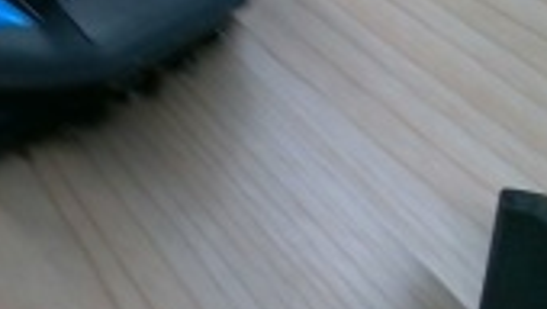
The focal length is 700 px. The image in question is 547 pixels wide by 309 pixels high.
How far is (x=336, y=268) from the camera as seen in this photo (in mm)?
110

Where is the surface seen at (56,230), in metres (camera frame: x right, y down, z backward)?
(-0.033, 0.012, -0.103)

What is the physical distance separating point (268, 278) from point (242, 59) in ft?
0.130

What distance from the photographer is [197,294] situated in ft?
0.338

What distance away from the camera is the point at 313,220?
11.3 cm

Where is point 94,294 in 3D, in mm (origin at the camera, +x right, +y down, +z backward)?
(-26, 21, -100)

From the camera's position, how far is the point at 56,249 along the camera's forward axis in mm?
102

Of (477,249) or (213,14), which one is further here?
(477,249)

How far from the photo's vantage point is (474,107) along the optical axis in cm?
12.9

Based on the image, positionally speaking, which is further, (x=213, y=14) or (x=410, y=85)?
(x=410, y=85)

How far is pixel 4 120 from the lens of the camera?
0.328 feet

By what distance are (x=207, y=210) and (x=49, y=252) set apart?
2.5 cm

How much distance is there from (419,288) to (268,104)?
0.037 meters

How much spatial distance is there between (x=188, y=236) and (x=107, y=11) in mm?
38

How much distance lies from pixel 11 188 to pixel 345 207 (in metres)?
0.053

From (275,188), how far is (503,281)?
0.121 ft

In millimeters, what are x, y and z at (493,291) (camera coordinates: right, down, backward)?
(26, 17, -92)

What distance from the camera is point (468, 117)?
0.128m

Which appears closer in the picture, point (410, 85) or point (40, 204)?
point (40, 204)

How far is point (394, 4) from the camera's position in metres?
0.137

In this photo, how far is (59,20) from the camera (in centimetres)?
8.4
